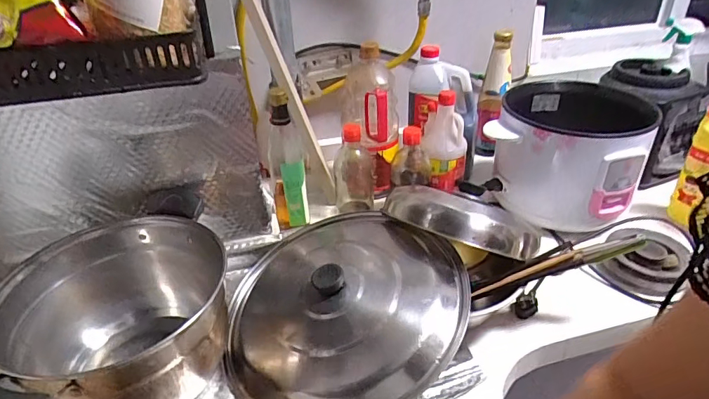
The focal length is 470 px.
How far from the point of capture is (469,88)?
0.900 meters

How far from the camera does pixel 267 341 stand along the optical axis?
2.206 feet

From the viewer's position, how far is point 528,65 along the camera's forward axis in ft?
3.425

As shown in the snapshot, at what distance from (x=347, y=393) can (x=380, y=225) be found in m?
0.264

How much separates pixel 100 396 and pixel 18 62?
1.070 feet

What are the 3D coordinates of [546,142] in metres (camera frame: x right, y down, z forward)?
(0.306, -0.090, 0.750)

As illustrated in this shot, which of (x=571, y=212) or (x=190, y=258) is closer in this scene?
(x=190, y=258)

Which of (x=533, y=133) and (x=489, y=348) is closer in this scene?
(x=489, y=348)

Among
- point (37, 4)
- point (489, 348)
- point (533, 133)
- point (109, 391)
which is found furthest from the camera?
point (533, 133)

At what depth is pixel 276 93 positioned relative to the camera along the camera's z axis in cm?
72.3

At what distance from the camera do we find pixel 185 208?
27.15 inches

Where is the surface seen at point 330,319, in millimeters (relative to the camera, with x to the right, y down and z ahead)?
(-29, 151, 588)

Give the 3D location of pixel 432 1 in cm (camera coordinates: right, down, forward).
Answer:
(13.0, -33.2, 78.8)

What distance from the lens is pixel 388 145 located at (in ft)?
2.889

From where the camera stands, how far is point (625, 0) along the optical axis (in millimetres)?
1272

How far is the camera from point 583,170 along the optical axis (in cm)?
77.2

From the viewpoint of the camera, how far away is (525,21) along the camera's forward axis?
38.94 inches

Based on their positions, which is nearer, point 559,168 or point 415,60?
point 559,168

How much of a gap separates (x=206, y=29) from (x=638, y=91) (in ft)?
2.506

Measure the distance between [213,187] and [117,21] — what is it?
319 millimetres

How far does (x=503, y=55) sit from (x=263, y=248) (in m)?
0.598

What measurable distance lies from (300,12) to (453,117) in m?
0.347

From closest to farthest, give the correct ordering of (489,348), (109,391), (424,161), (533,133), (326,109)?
(109,391)
(489,348)
(533,133)
(424,161)
(326,109)
